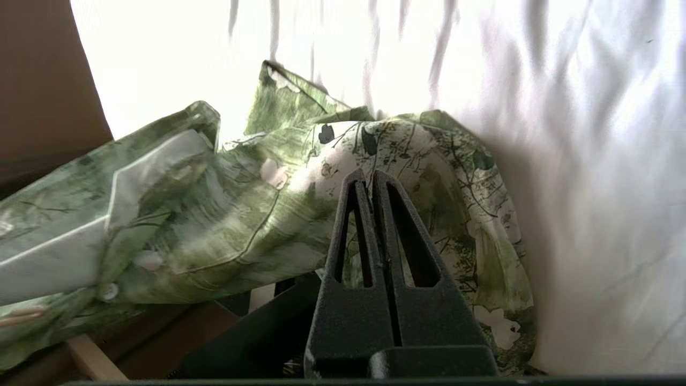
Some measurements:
> Hey, which is nearer the camera, the surface at (x=104, y=37) or the sheet seen at (x=590, y=133)? Tell me briefly.
Should be the sheet seen at (x=590, y=133).
> How far apart are the surface at (x=552, y=188) and the sheet seen at (x=590, y=133) in real space, point to point? Answer in a sentence.
I get 47 mm.
> Now find how far the surface at (x=436, y=83) is from the surface at (x=104, y=37). Tell me briefly.
About 585 mm.
> Estimate how far from the lens the surface at (x=502, y=184) is. Tell me briefly.
About 283 mm.
> The surface at (x=661, y=210) to the surface at (x=502, y=184), how far? Tell me briefly.
Close to 102 mm.
> For the surface at (x=661, y=210) and the surface at (x=522, y=347), whose distance to the camera is larger? Answer in a sentence.
That's the surface at (x=522, y=347).
> How far is the surface at (x=560, y=253) from me, looking through this camera? Answer in a sentence.
The camera is 279 mm from the surface at (x=560, y=253).
